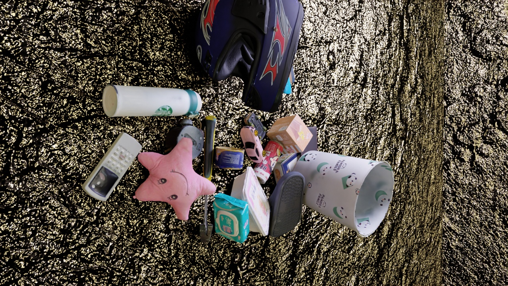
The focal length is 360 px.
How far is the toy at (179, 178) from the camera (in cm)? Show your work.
Opposite edges: (135, 191), (215, 191)
Physical span across the view ≈ 18.5 cm
Apparent span = 215 - 135 = 80 px
Distance = focal length * physical span / apparent span = 360 * 18.5 / 80 = 83.2 cm
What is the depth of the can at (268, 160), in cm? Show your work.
Opposite edges: (279, 143), (259, 181)
Physical span across the view ≈ 13.3 cm
Apparent span = sqrt((279 - 259)^2 + (181 - 143)^2) = 43 px
Distance = focal length * physical span / apparent span = 360 * 13.3 / 43 = 111.3 cm
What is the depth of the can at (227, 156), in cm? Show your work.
Opposite edges: (214, 158), (243, 158)
Physical span across the view ≈ 7.6 cm
Apparent span = 243 - 214 = 29 px
Distance = focal length * physical span / apparent span = 360 * 7.6 / 29 = 94.3 cm
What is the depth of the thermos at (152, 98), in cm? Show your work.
Opposite edges: (102, 101), (202, 101)
Physical span across the view ≈ 22.5 cm
Apparent span = 202 - 102 = 100 px
Distance = focal length * physical span / apparent span = 360 * 22.5 / 100 = 81.0 cm
